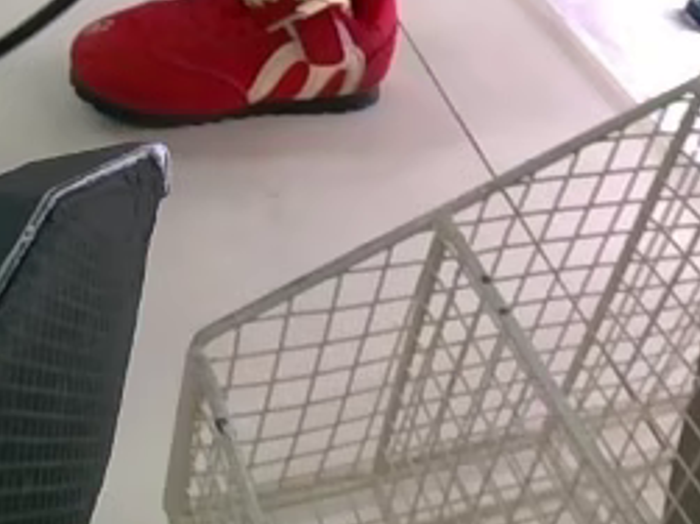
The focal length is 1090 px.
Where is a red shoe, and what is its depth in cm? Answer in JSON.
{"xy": [280, 40], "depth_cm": 52.9}
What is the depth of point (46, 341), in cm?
7.3
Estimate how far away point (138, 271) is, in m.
0.097
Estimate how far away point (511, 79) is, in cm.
66.7
